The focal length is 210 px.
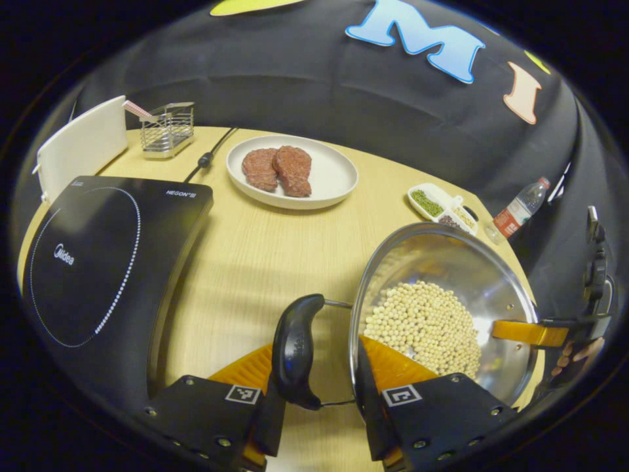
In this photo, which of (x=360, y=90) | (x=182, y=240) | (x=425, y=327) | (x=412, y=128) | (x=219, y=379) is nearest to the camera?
(x=219, y=379)

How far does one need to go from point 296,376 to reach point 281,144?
424mm

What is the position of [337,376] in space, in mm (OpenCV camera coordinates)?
(20, 149, 154)

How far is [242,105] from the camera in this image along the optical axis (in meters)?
0.428

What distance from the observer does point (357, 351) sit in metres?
0.105

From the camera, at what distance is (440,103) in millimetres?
393

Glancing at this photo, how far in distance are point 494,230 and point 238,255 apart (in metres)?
0.589

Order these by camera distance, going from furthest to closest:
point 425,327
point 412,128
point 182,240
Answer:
1. point 412,128
2. point 425,327
3. point 182,240

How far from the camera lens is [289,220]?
27.8 cm

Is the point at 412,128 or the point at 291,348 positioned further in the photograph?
the point at 412,128

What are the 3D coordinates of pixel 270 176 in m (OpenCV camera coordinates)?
(-0.067, -0.104, 0.304)

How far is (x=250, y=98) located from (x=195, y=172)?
34.2cm

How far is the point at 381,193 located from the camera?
0.393m

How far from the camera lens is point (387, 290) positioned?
0.212 meters

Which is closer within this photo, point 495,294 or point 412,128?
point 495,294

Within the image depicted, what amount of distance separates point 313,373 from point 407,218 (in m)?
0.322

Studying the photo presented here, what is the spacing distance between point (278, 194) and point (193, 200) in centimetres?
13.5

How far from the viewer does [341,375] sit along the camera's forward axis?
15.5cm

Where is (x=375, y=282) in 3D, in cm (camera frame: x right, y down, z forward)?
(5.7, 5.1, 18.8)

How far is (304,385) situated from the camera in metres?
0.078

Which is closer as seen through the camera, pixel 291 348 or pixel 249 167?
pixel 291 348

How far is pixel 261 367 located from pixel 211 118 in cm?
63.6

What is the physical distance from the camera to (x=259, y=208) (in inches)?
10.99
